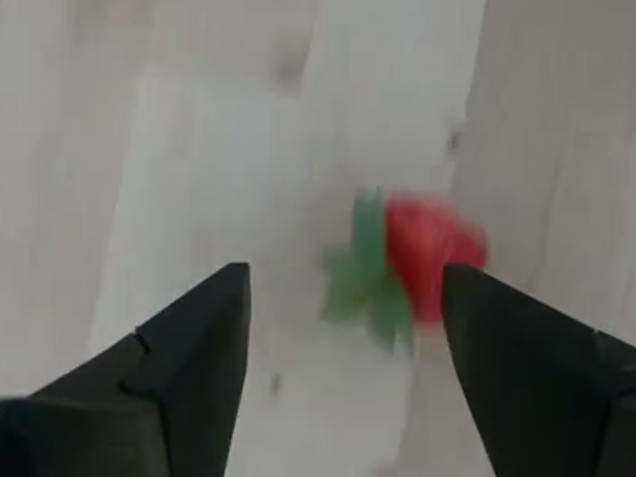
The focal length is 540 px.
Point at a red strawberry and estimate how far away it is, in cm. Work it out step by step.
Location: (432, 241)
Edge pixels: (436, 203), (436, 322)
Apparent size = 322 - 203 = 119 px
Physical size: about 3.3 cm
Depth = focal length * physical size / apparent size = 540 * 3.3 / 119 = 15.0 cm
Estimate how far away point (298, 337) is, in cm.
15.4
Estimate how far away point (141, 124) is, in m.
0.16
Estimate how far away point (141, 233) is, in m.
0.16
